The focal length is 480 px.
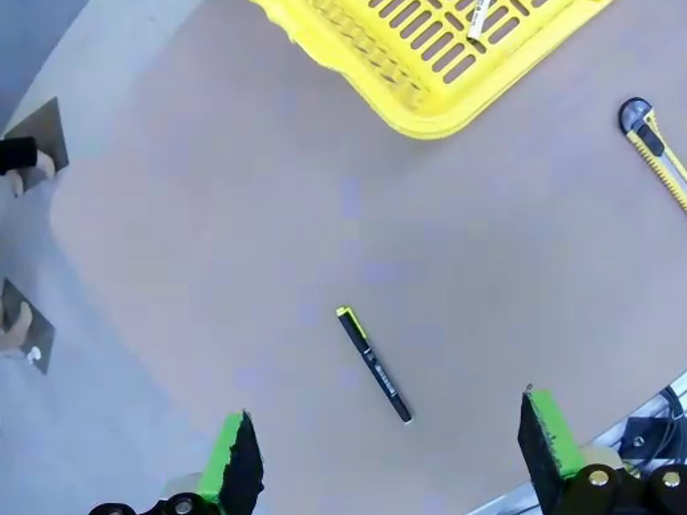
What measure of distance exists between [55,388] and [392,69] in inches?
83.11

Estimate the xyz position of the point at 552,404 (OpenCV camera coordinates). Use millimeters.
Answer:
(57, 41, 120)

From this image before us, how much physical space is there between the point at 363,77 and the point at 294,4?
5.8 centimetres

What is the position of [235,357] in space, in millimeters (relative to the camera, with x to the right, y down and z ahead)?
(-115, 107, 498)

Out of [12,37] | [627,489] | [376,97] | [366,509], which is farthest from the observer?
[12,37]

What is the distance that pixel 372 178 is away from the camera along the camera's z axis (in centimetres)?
42.5

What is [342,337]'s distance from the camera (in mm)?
461

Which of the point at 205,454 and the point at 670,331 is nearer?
the point at 670,331

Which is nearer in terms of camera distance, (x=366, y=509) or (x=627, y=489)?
(x=627, y=489)

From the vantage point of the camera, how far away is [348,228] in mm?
440

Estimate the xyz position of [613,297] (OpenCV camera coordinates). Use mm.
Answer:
(245, 36, 389)

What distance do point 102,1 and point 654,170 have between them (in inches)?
71.09

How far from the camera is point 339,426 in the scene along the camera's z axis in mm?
482

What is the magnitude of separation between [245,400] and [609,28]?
52.2cm

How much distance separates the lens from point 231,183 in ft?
1.51

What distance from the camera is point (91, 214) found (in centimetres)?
51.6

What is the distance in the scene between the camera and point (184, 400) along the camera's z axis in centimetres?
53.0

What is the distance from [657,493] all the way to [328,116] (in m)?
0.40

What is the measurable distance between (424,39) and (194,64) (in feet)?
0.76

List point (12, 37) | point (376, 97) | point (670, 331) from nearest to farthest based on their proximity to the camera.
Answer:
point (376, 97), point (670, 331), point (12, 37)

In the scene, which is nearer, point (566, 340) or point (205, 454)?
point (566, 340)

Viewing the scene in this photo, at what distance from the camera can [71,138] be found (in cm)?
155.0

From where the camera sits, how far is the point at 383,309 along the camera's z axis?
0.45 m
